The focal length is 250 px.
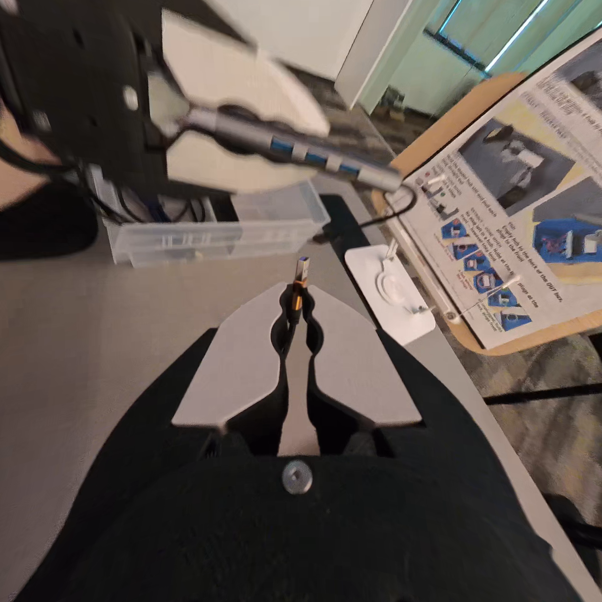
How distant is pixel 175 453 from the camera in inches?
2.28

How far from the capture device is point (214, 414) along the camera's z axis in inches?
2.60

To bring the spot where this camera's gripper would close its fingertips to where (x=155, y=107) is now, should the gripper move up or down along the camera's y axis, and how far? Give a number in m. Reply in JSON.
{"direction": "up", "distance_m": 0.098}

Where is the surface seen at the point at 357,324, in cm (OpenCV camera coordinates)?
(2.2, 0.9, 9.8)

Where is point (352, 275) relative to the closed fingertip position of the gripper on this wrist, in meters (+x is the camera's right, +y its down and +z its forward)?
(0.108, -0.047, 0.380)

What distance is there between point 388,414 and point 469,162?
0.43 m

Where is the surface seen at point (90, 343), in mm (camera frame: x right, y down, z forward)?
(-236, 48, 283)

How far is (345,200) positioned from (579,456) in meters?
2.56

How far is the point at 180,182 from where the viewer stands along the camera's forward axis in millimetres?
149

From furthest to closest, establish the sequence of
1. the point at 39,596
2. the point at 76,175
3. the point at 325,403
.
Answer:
the point at 76,175
the point at 325,403
the point at 39,596

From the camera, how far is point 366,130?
2.82 metres

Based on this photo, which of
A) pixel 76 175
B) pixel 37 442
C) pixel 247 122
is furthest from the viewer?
pixel 76 175

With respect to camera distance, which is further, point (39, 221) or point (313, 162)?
point (39, 221)

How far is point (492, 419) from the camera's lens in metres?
0.52

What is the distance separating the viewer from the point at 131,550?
4.1cm

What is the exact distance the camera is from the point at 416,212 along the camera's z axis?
0.40 meters

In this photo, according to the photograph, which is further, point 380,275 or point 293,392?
point 380,275

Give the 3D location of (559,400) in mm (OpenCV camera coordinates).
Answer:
(2051, 793, 2007)

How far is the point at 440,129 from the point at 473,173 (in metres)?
0.09

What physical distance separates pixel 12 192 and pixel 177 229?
126 mm

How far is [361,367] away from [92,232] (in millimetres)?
397

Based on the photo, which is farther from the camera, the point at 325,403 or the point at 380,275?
the point at 380,275

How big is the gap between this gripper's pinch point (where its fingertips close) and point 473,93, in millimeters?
428

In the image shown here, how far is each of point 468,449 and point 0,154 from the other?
274 mm

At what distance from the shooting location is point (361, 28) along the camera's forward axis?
2581 mm

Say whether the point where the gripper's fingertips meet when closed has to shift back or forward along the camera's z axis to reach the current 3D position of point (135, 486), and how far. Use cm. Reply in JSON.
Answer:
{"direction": "back", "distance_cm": 9.3}

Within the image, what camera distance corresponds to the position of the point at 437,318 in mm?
1765
